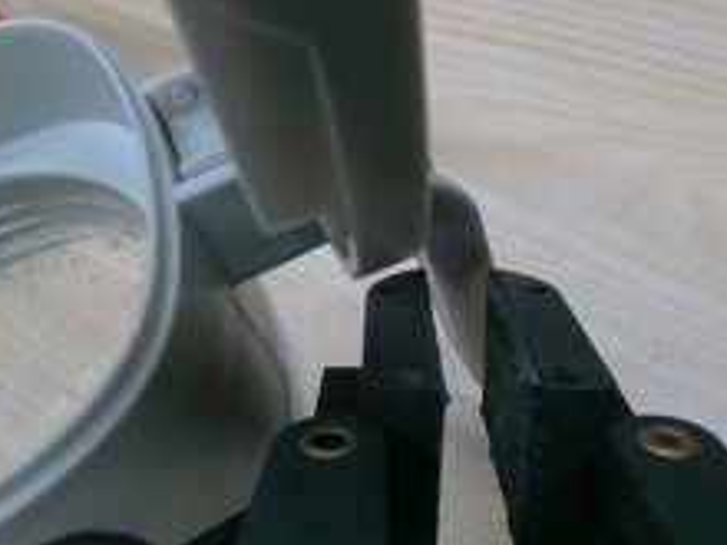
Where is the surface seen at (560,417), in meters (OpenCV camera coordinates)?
(0.020, 0.015, 0.073)

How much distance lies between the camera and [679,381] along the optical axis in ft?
0.518

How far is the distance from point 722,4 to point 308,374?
0.569 feet

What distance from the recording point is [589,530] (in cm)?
7.5

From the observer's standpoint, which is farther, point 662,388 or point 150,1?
point 150,1

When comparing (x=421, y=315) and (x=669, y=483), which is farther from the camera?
(x=421, y=315)

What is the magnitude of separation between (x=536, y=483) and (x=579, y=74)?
0.173 m

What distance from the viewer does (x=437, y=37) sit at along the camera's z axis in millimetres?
242

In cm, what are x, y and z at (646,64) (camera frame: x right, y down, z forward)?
(8.6, -6.3, 21.5)

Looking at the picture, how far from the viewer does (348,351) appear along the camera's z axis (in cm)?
18.1

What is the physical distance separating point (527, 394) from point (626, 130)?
0.148 meters

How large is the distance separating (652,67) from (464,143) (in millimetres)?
62

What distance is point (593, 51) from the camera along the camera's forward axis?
0.731ft

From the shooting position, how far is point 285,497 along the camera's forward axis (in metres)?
0.063

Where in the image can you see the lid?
[292,37]

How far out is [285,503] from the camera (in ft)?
0.203

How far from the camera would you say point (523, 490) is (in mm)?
77

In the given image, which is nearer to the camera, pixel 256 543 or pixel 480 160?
pixel 256 543
